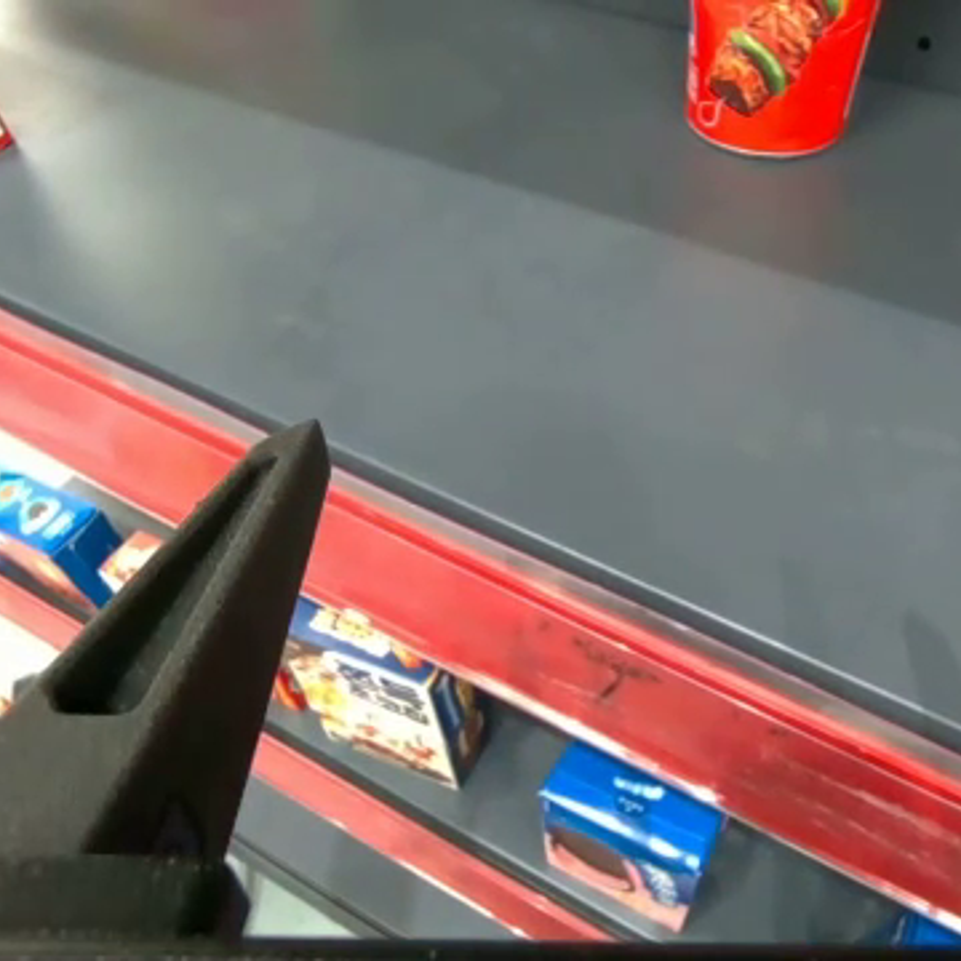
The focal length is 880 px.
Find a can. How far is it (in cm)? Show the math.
Position in the image: (778, 49)
Edge pixels: (687, 78), (858, 78)
Size in the image = 858 − 687 = 171 px
True size ≈ 6.4 cm
Distance = focal length × true size / size in the image = 880 × 6.4 / 171 = 32.9 cm
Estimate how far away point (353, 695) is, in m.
0.51
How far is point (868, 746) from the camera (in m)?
0.20
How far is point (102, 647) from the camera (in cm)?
8.0
